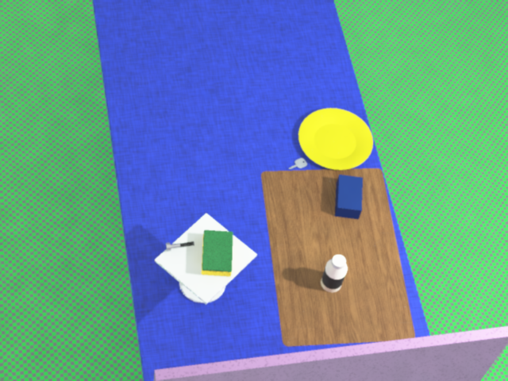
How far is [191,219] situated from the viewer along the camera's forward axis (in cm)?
253.9

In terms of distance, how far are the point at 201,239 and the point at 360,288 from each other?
394 millimetres

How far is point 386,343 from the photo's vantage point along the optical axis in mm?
1986

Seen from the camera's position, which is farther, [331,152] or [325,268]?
[331,152]

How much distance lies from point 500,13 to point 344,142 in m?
1.744

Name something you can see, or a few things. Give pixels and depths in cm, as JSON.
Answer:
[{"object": "sponge", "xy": [217, 253], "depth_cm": 233.0}, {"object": "plate", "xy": [336, 139], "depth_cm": 270.4}]

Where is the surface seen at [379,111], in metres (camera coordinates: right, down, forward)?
(0.443, -0.280, 3.863)

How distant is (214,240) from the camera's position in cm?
234.7

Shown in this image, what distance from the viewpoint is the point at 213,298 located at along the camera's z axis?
2426 mm

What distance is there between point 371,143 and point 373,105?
3.938 ft

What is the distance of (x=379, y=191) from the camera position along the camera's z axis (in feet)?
8.657

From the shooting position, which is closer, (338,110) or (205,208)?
(205,208)

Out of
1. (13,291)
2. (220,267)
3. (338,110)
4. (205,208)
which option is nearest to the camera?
(220,267)

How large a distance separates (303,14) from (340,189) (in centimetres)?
58.4

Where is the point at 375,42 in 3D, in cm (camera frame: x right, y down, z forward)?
(45.1, -54.8, 403.7)

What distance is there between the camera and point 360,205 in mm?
2562

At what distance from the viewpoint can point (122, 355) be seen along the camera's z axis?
3.256 meters

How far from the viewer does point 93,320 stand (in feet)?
10.854
